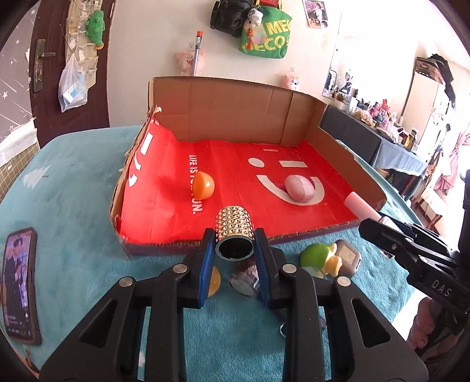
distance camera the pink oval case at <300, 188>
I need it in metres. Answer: 0.261 m
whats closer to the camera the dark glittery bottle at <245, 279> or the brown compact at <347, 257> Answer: The dark glittery bottle
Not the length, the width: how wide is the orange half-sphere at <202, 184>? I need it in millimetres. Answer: 29 mm
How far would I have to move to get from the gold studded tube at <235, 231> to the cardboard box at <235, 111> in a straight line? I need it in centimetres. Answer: 29.4 cm
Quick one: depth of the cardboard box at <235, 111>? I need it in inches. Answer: 13.5 in
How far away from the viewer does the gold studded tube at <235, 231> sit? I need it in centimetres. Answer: 10.9 cm
